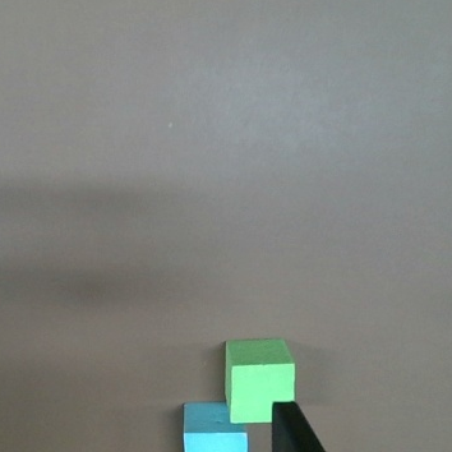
<question>Work out how much the end effector should move sideways and vertically to point at the light blue cube at (215, 443). A rough figure will do.</question>
<answer>right 67 mm and down 184 mm</answer>
<question>Which way is the green cube at (261, 367) from the fingertips, left or right, and how far? A rough figure will do.</question>
<answer>right 108 mm</answer>
